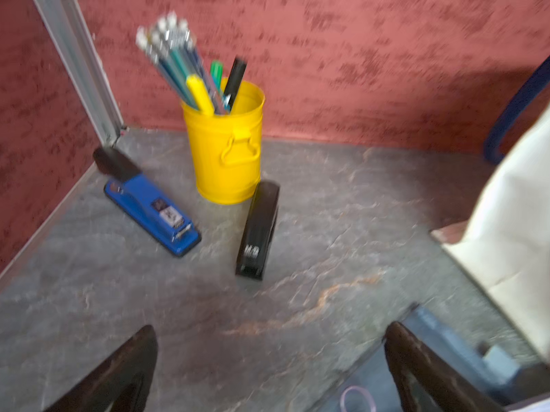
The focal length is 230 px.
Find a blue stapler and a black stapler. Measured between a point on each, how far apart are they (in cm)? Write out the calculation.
Blue stapler: at (153, 214), depth ≈ 23.6 cm
Black stapler: at (258, 228), depth ≈ 23.7 cm
Offset across the image ≈ 10.8 cm
Depth offset = 23.7 − 23.6 = 0.1 cm
Distance = √(offset across the image² + depth offset²) = √(10.8² + 0.1²) = 10.8 cm
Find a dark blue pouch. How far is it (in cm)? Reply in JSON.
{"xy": [451, 342], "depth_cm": 21.5}
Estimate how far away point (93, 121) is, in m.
0.388
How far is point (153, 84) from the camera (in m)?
0.390
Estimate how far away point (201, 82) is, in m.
0.217
